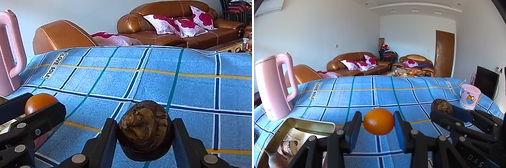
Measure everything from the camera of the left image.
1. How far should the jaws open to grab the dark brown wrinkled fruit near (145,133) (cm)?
3.5
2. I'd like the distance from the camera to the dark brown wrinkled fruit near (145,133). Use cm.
10.4
